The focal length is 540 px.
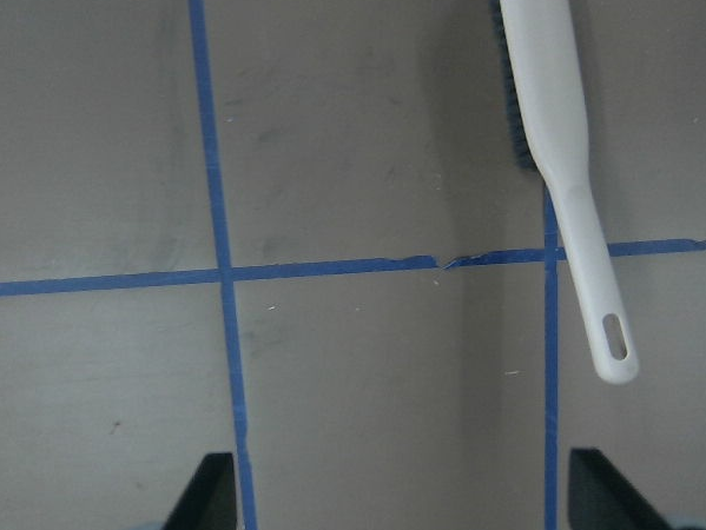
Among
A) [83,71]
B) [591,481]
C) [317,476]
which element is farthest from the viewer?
[317,476]

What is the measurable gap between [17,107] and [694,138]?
0.475 meters

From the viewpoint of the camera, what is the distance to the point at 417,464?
0.425m

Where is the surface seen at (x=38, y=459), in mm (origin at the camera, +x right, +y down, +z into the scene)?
(-241, 149, 420)

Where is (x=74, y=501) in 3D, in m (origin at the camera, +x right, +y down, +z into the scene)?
(-0.216, 0.184, 0.427)

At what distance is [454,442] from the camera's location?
423 mm

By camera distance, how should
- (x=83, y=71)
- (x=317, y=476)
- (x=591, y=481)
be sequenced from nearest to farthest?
(x=591, y=481)
(x=83, y=71)
(x=317, y=476)

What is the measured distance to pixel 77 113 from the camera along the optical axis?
37.6cm

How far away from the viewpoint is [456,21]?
368 millimetres

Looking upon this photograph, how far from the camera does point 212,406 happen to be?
415 mm

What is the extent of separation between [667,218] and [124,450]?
0.442 meters

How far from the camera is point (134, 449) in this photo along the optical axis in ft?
1.378

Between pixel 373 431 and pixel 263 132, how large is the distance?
9.35 inches

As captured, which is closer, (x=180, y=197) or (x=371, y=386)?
(x=180, y=197)

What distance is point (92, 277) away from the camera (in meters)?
0.396

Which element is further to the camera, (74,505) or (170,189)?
(74,505)

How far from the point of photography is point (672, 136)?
38.3cm

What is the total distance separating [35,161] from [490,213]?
32.2 cm

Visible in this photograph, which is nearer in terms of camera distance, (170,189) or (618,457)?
(170,189)

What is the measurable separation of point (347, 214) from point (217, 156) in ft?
0.326

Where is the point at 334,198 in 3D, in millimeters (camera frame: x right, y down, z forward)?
(-13, -48, 389)

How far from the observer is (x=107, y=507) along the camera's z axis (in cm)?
42.8

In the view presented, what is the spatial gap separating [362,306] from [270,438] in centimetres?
12.5
